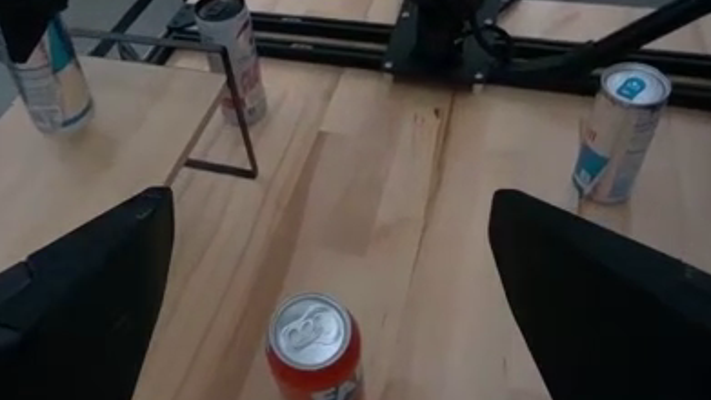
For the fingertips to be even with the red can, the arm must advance 21.5 centimetres.
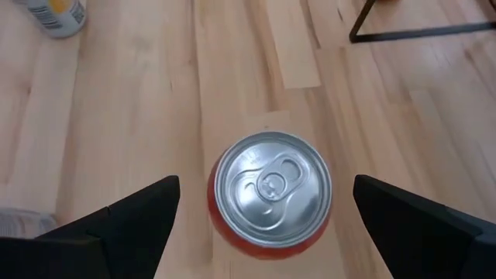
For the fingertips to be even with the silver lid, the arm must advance 0.8 centimetres.
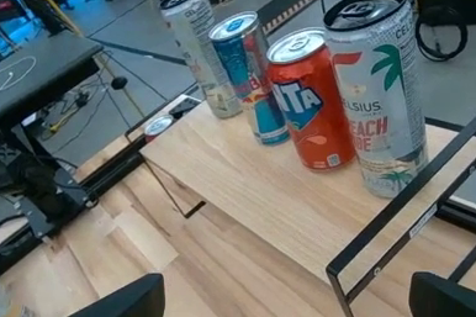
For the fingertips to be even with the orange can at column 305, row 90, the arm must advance 25.3 centimetres.
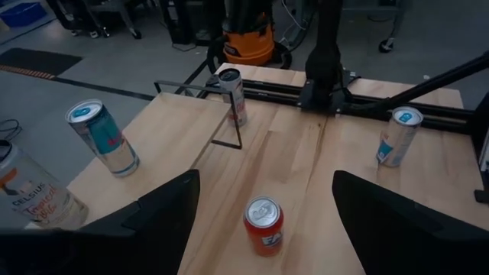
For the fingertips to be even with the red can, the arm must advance 22.5 centimetres.
